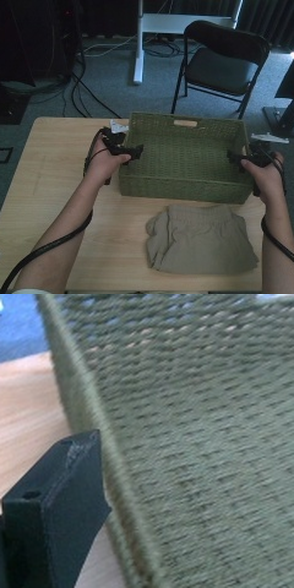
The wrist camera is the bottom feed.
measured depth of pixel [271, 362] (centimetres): 32.4
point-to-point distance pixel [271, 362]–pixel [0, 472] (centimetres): 24.0
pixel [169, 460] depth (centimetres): 25.9
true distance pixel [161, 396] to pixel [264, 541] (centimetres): 13.8
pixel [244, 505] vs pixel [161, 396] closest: pixel [244, 505]
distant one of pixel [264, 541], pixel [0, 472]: pixel [0, 472]
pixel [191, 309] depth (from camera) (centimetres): 24.8
